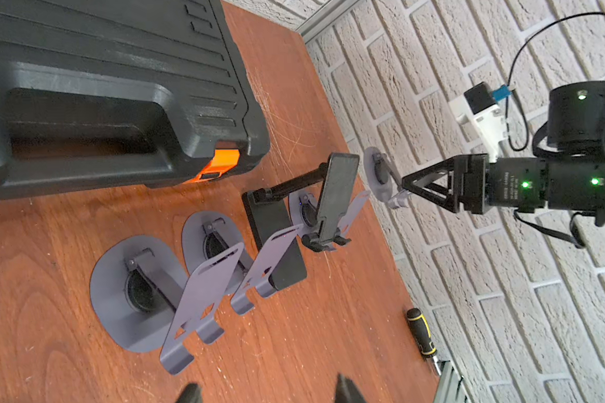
Does the robot need to move its hand up or down, as its camera sees things, to point at the black tool case seen at x=8, y=43?
A) down
B) up
B
